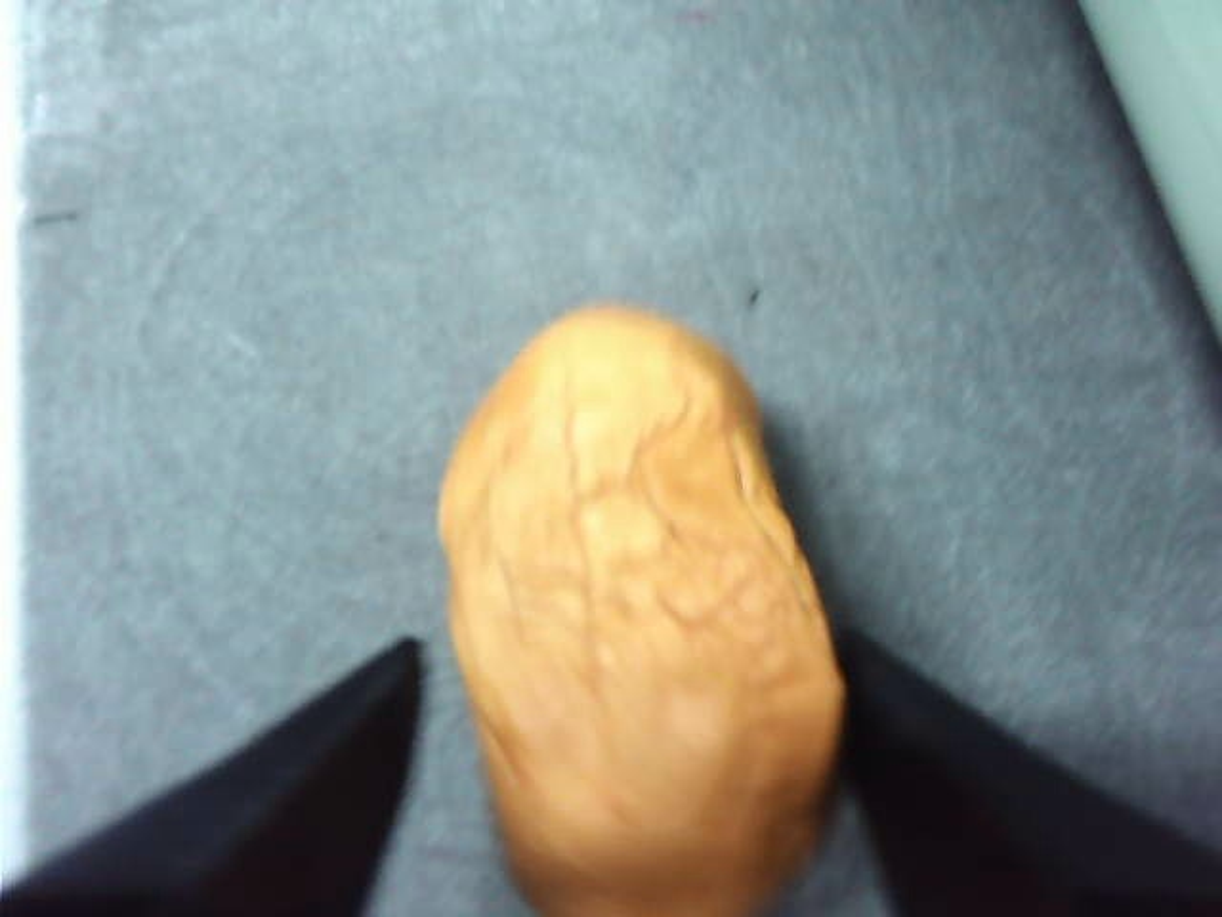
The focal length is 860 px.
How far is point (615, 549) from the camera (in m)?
0.104
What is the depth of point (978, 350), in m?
0.162
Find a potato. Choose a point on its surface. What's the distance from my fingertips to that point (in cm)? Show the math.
Where the fingertips would meet: at (633, 662), depth ≈ 12.3 cm
Potato: at (638, 625), depth ≈ 10.0 cm
Ahead = object depth - fingertip depth = 10.0 - 12.3 = -2.3 cm
Right of the fingertips ≈ 0.0 cm
Down from the fingertips ≈ -1.0 cm
Total distance = √(ahead² + right² + down²) = √((-2.3)² + 0.0² + (-1.0)²) = 2.5 cm
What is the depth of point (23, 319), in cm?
17.2
